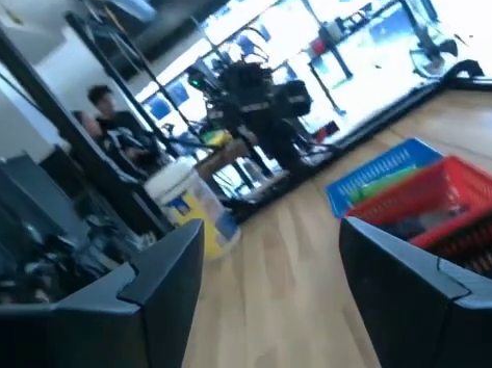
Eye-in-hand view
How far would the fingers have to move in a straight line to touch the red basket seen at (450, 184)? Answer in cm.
37.7 cm
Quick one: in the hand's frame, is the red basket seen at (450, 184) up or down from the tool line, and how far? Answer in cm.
down: 9.2 cm
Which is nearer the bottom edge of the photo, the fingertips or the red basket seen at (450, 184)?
the fingertips
